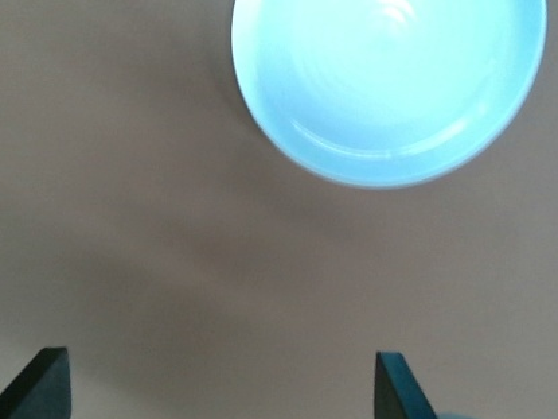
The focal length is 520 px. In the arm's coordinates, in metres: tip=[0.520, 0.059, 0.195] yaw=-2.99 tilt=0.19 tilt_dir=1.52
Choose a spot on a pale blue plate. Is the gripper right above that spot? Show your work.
Pale blue plate: at (387, 24)
Where the gripper would land: (252, 181)
Offset right in the image ≈ 0.082 m
Offset up in the image ≈ 0.099 m
Image right, in the arm's axes = (cos(yaw), sin(yaw)) = (cos(-2.99), sin(-2.99)) = (-0.989, -0.151)
Image up, in the arm's axes = (-sin(yaw), cos(yaw)) = (0.151, -0.989)
Move = offset right × image right + offset up × image up = 0.082 × (-0.989, -0.151) + 0.099 × (0.151, -0.989) = (-0.066, -0.110) m
Goal = tip + move = (0.520, 0.059) + (-0.066, -0.110) = (0.454, -0.051) m
Length of the move = √((-0.066)² + (-0.110)²) = 0.128 m
Lined up (within 0.02 m)? 0.128 ≥ 0.02, so no
